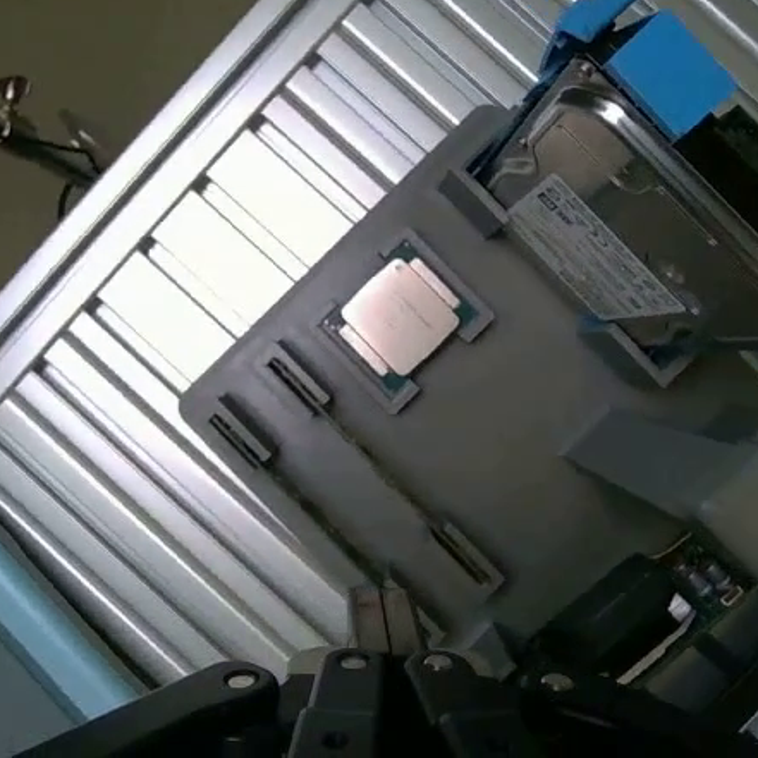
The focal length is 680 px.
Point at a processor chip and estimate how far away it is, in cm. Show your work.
Position in the image: (403, 315)
Opposite edges: (366, 285), (433, 352)
Size in pixels = √((433 - 366)² + (352 - 285)²) = 95 px
Actual size ≈ 4.2 cm
Distance from the camera = focal length × actual size / size in pixels = 680 × 4.2 / 95 = 30.1 cm
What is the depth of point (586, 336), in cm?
30.4
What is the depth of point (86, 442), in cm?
33.3
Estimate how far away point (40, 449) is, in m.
0.333
